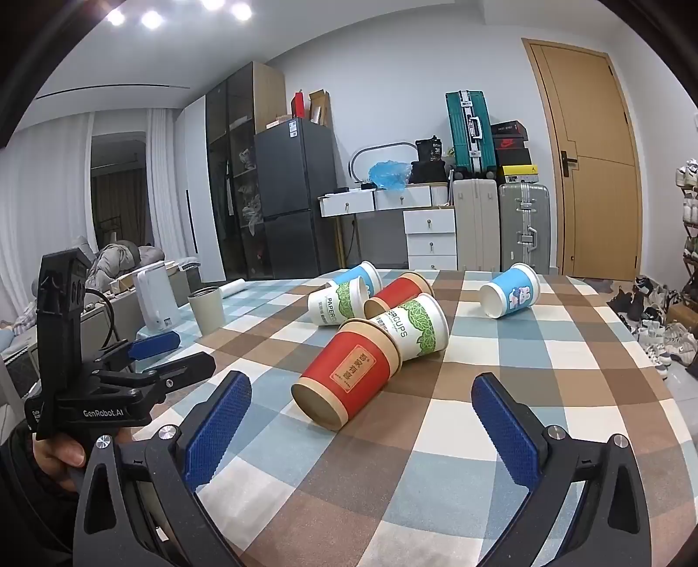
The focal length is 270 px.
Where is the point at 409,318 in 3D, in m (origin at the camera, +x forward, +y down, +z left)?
(0.285, 0.018, -0.052)

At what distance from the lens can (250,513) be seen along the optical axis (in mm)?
132

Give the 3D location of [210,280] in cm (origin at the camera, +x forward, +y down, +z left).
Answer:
(376.1, -33.2, 238.7)

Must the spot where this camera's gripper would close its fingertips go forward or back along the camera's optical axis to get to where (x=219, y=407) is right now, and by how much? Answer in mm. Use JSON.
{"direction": "back", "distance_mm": 50}

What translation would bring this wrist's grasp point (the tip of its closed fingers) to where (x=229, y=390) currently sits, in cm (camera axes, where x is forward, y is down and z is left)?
(-4.0, -0.3, 5.1)

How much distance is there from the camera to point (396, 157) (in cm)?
222.0

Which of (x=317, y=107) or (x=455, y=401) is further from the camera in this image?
(x=317, y=107)

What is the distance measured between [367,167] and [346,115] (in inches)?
28.16

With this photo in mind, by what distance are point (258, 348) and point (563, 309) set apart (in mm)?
515

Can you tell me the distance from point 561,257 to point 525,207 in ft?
3.082

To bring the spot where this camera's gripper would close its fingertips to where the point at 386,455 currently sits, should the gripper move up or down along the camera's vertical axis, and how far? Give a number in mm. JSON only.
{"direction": "down", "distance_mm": 84}

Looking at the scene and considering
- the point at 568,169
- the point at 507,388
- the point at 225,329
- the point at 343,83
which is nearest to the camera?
the point at 507,388

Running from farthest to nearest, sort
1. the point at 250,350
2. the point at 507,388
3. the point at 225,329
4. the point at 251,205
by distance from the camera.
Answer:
the point at 251,205
the point at 225,329
the point at 250,350
the point at 507,388

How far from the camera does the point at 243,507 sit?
0.136 m

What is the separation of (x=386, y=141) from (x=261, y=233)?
1.692 meters

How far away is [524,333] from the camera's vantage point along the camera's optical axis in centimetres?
32.5

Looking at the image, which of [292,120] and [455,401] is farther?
[292,120]

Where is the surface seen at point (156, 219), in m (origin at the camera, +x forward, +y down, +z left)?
(3.056, -1.255, 3.110)

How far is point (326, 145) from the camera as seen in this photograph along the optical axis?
2406 millimetres

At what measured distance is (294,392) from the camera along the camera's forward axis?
0.698 feet

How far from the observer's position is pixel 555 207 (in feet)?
6.156

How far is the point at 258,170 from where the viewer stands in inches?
92.29

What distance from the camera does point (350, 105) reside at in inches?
90.28

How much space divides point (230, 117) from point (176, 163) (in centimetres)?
158.8

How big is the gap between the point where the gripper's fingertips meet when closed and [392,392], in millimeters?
144

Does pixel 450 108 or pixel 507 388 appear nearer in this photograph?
pixel 507 388

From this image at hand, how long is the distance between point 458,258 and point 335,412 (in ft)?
5.858
